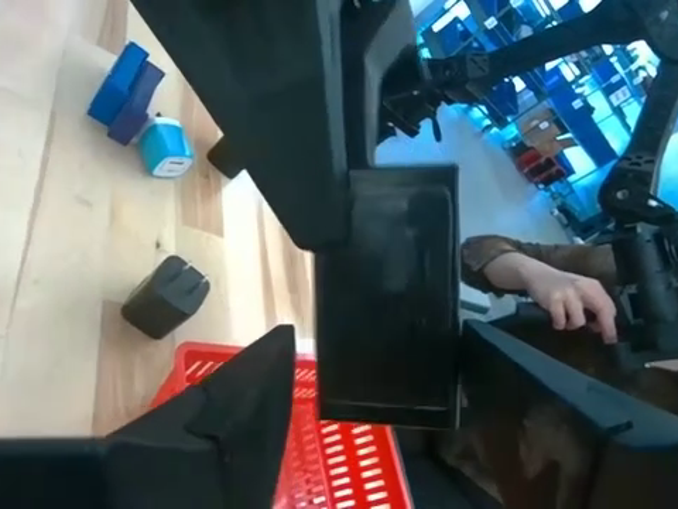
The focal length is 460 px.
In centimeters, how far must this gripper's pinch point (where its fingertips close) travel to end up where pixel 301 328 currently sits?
27.9

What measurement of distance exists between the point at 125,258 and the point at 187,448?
27.4 cm

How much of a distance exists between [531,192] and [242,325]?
4.549 meters

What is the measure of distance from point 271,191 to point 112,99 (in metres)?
0.277

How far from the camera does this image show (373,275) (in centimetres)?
10.3

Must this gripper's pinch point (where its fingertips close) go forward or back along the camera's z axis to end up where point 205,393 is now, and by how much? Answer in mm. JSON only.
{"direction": "back", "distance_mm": 40}

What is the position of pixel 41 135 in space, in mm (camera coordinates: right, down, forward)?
(-192, -77, 294)

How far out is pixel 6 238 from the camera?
248mm

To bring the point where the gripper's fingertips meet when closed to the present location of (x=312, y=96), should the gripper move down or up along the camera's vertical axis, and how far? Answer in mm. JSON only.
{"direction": "up", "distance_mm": 55}

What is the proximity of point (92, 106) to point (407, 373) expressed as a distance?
0.324 meters

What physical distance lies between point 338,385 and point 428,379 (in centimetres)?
2.0

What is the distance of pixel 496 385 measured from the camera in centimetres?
8.5

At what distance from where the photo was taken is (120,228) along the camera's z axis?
0.303 m

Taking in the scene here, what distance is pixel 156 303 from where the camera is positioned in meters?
0.258

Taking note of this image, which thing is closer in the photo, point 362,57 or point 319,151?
point 319,151

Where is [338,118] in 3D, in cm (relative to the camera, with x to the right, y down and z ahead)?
(0.0, -3.1, 10.5)

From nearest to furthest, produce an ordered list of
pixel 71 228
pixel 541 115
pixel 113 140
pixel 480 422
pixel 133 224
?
1. pixel 480 422
2. pixel 71 228
3. pixel 133 224
4. pixel 113 140
5. pixel 541 115

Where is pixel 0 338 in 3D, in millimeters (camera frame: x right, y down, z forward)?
(-166, 41, 223)

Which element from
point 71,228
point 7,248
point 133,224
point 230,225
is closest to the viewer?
point 7,248

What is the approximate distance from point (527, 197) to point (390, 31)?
4.558 m

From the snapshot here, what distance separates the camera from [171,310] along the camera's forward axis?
261 mm

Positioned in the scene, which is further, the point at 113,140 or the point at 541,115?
the point at 541,115

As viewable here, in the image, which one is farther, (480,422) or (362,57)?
(362,57)

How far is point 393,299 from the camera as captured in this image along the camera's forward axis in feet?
0.334

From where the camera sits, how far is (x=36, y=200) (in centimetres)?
27.0

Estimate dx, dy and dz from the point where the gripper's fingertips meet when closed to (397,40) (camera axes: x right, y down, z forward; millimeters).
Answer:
(8, -89, 37)

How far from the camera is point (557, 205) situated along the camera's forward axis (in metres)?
4.236
